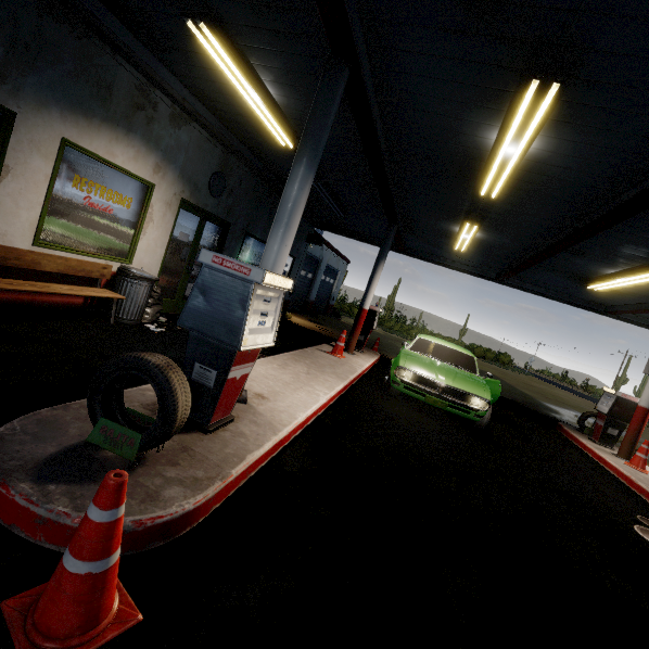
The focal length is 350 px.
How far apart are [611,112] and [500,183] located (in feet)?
5.95

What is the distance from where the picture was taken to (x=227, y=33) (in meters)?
4.20

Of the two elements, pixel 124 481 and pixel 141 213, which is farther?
pixel 141 213

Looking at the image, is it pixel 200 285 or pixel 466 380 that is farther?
pixel 466 380

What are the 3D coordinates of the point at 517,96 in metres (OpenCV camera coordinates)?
(2.02, -2.39, 3.53)

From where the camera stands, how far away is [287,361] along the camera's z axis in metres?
6.62

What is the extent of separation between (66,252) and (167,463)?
4624mm

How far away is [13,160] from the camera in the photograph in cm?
446

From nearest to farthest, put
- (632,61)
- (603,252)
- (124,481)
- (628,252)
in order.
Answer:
(124,481)
(632,61)
(628,252)
(603,252)

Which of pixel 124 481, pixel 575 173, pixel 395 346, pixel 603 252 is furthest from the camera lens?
pixel 395 346

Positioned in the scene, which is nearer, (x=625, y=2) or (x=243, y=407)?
(x=625, y=2)

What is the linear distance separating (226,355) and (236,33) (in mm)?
3961

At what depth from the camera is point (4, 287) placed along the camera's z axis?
434 cm

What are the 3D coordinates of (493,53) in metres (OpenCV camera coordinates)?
(1.56, -2.51, 3.12)

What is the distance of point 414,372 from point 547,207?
3.69m

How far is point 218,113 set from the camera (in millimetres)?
6785

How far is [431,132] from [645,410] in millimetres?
8538

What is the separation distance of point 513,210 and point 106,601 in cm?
743

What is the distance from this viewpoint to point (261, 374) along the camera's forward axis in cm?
529

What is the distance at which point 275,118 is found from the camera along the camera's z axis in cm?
585

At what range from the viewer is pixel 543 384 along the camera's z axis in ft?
115

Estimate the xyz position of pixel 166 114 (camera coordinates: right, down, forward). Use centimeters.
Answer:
(-282, -377, 621)

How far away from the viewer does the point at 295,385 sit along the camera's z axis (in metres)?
5.35
